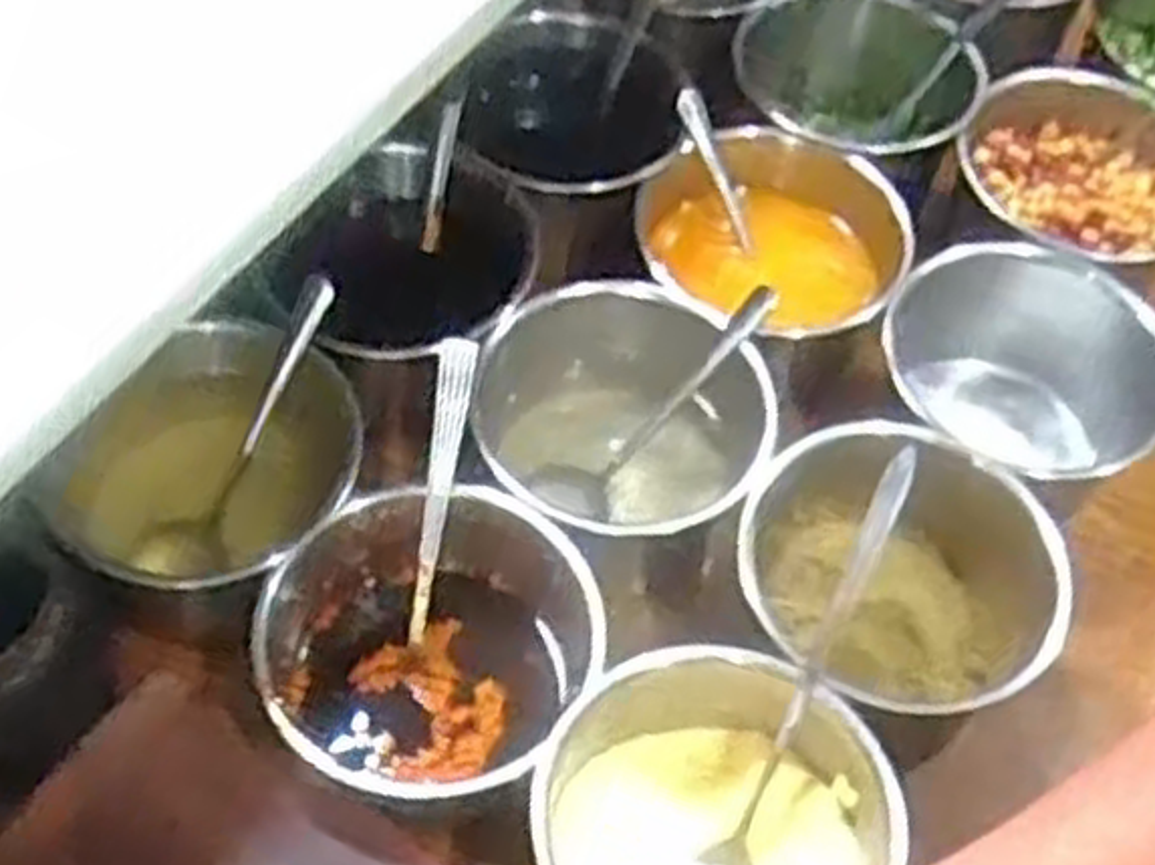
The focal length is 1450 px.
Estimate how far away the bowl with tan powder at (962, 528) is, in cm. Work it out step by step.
Endpoints: (736, 566), (1072, 566)
Physical span ≈ 14.5 cm
Span in the image = 1072 − 736 = 336 px
Distance = focal length × physical span / span in the image = 1450 × 14.5 / 336 = 62.6 cm
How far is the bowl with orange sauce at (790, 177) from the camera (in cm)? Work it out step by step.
Endpoints: (635, 231), (915, 231)
Physical span ≈ 14.2 cm
Span in the image = 915 − 635 = 280 px
Distance = focal length × physical span / span in the image = 1450 × 14.2 / 280 = 73.5 cm
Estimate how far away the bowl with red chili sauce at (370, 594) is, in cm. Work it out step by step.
Endpoints: (248, 643), (606, 643)
Physical span ≈ 14.7 cm
Span in the image = 606 − 248 = 358 px
Distance = focal length × physical span / span in the image = 1450 × 14.7 / 358 = 59.5 cm
